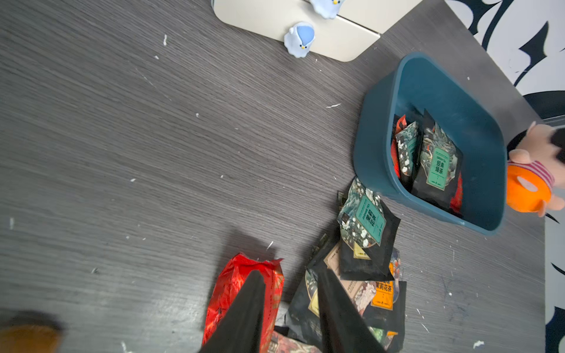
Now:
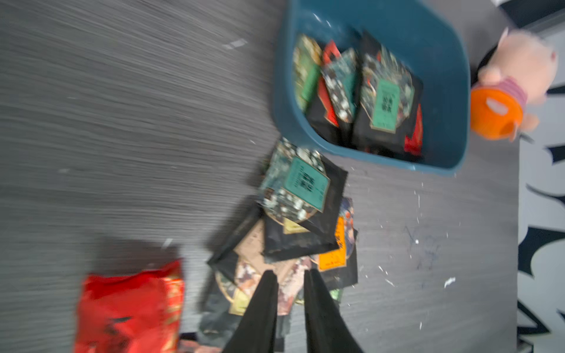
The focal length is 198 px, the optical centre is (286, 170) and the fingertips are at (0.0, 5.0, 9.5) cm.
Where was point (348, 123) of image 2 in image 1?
[408, 177]
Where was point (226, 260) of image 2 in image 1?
[318, 266]
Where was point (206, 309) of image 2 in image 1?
[293, 299]
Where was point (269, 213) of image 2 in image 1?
[343, 237]
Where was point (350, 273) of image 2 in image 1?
[396, 318]
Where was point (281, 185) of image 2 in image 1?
[353, 214]
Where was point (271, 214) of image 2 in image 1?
[345, 238]
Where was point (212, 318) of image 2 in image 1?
[297, 306]
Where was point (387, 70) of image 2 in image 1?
[440, 141]
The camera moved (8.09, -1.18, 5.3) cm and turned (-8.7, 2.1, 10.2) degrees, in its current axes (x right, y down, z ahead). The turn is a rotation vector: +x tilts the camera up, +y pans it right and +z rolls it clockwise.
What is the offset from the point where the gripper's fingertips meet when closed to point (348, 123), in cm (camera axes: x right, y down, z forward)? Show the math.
In image 1: (408, 177)
Lens distortion: small
Without the rotation = (408, 177) rotated by (8.7, -2.1, -10.2) degrees = (397, 126)
Parallax in x = 397 − 348 = 49 px
Pixels from centre = 397 − 286 = 111 px
Depth = (focal length × move right − pixels from centre × move ahead) / parallax = (198 × 8.09 − 111 × 5.3) / 49 = (1601.82 − 588.3) / 49 = 1013.52 / 49 = 20.7 cm
Right of the camera ≈ 6.4 cm
Down from the camera ≈ -4.6 cm
Offset = (right, down, depth) − fingertips = (6.4, -4.6, 20.7) − (0.0, 5.0, 9.5) = (6.4, -9.6, 11.2) cm
Between the fingers? no
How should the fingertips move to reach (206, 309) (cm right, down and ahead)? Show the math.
In image 1: (293, 299)
Lens distortion: small
Without the rotation = (293, 299) rotated by (8.7, -2.1, -10.2) degrees = (304, 257)
Parallax in x = 304 − 206 = 98 px
Pixels from centre = 304 − 286 = 18 px
Depth = (focal length × move right − pixels from centre × move ahead) / parallax = (198 × 8.09 − 18 × 5.3) / 98 = (1601.82 − 95.4) / 98 = 1506.42 / 98 = 15.4 cm
Right of the camera ≈ -6.2 cm
Down from the camera ≈ 10.2 cm
Offset = (right, down, depth) − fingertips = (-6.2, 10.2, 15.4) − (0.0, 5.0, 9.5) = (-6.2, 5.2, 5.9) cm
Between the fingers? no
